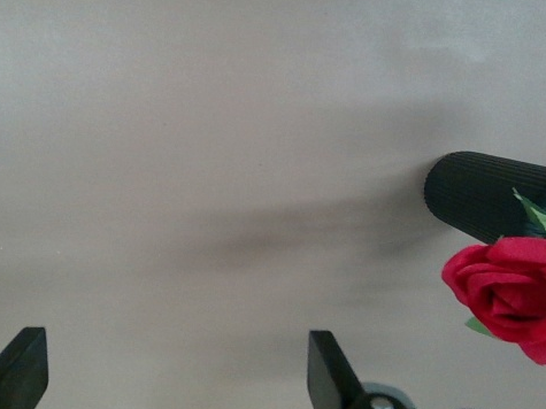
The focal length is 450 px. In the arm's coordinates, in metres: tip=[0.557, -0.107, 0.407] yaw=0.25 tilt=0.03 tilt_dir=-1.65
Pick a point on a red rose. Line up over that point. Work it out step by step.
Red rose: pixel (515, 282)
Going straight down, the gripper lands at: (202, 178)
Gap right in the image ≈ 0.167 m
Gap up in the image ≈ -0.004 m
Image right, in the arm's axes = (cos(yaw), sin(yaw)) = (cos(0.25), sin(0.25)) = (0.969, 0.247)
Image up, in the arm's axes = (-sin(yaw), cos(yaw)) = (-0.247, 0.969)
Move = gap right * image right + gap up * image up = 0.167 * (0.969, 0.247) + (-0.004) * (-0.247, 0.969) = (0.163, 0.037) m
Goal = tip + move = (0.557, -0.107) + (0.163, 0.037) = (0.720, -0.070) m
Length of the move = sqrt(0.163^2 + 0.037^2) = 0.167 m
Lined up to begin with (within 0.02 m)? 0.167 >= 0.02, so no
